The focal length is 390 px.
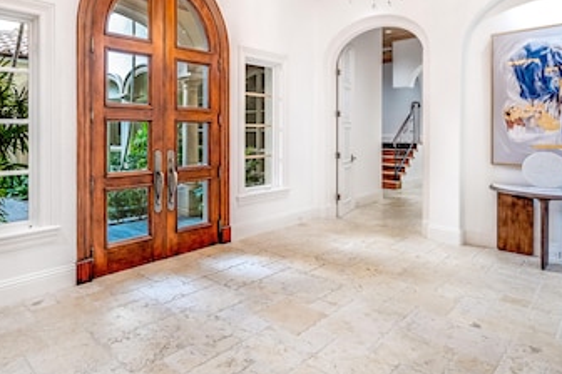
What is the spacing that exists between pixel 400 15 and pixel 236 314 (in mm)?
4527

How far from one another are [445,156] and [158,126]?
366cm

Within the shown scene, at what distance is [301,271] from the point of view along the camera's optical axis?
4262 mm

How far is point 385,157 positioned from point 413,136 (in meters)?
3.35

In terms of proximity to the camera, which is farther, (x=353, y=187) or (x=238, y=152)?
(x=353, y=187)

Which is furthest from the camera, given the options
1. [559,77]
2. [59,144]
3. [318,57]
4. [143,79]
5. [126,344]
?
[318,57]

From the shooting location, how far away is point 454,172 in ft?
17.6

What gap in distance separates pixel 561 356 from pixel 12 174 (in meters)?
4.21

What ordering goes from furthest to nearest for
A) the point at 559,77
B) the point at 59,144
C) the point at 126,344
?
the point at 559,77 → the point at 59,144 → the point at 126,344

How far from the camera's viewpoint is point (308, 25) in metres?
6.14

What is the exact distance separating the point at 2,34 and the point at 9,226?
173 cm

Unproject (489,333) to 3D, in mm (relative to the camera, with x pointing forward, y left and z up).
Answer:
(3204, -1425, -980)

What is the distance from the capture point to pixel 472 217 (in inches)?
217

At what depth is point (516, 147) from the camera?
505cm

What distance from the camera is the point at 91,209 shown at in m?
3.60

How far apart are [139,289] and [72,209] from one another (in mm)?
957

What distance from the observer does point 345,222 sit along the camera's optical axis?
6.52 meters

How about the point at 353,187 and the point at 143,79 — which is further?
the point at 353,187

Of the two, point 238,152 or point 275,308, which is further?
point 238,152

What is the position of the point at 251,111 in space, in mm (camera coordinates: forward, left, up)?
(5620, 468, 1152)

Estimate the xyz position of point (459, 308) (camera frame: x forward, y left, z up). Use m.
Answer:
(3.60, -1.39, -0.92)

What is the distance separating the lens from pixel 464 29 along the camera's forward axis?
16.4 feet

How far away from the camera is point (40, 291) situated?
3.35m
